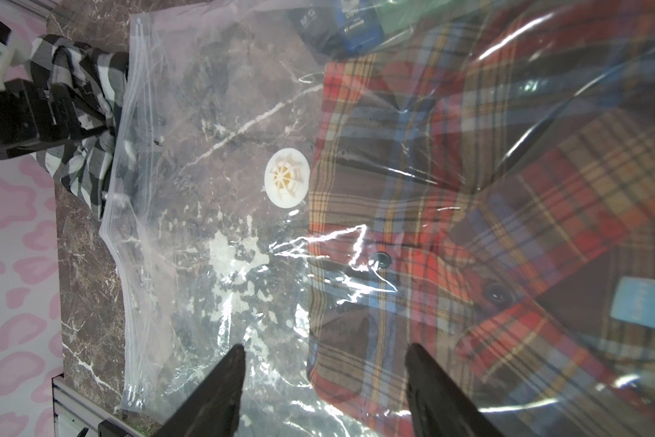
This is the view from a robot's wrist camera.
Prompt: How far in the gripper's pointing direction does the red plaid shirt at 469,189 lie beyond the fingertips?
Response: About 7.5 cm.

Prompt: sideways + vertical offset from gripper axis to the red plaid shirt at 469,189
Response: It's 8.5 cm right and 3.8 cm up.

